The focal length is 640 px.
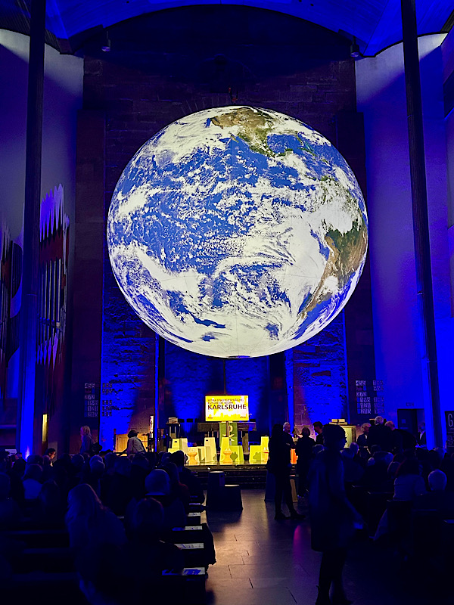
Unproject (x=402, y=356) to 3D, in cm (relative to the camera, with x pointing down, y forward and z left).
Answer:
(150, 1761, -485)

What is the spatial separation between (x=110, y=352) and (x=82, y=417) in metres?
2.00

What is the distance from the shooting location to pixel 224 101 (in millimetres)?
19250

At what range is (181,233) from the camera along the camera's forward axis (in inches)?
307

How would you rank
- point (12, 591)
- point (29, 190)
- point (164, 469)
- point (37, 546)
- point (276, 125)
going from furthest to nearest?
point (29, 190), point (276, 125), point (164, 469), point (37, 546), point (12, 591)

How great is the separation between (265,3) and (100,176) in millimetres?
7377

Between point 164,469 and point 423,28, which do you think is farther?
point 423,28

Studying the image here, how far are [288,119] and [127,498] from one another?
5.44 m

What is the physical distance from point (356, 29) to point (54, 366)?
42.9 feet

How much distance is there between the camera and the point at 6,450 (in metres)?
13.1

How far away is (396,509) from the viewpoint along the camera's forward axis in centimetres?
646

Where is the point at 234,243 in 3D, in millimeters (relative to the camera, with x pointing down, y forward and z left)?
(-702, 7613, -86)

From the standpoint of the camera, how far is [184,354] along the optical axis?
67.4 feet

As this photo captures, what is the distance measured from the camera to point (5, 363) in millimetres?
14203

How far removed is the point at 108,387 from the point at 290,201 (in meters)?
11.6

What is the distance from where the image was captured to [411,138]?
13.4m

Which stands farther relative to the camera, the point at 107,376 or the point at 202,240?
the point at 107,376

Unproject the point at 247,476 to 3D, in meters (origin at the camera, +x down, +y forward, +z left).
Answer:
(3.94, 14.38, -0.47)

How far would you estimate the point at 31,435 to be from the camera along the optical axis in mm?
11922

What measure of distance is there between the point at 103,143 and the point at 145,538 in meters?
16.4

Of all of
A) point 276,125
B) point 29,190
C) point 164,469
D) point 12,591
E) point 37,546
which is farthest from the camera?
point 29,190

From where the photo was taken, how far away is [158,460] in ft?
30.7

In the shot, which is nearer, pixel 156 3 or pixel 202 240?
pixel 202 240
